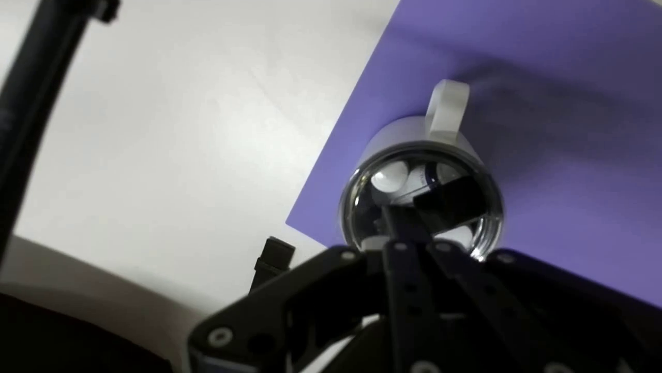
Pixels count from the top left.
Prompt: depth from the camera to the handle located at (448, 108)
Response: 19.6 centimetres

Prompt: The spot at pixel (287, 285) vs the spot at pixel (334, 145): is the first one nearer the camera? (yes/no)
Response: yes

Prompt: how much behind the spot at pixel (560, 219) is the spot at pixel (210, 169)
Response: 4.5 centimetres

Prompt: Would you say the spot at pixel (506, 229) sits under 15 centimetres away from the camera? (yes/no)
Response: no

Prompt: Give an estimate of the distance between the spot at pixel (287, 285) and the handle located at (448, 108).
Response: 13.4 centimetres

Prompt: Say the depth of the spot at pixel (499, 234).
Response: 19.2 centimetres

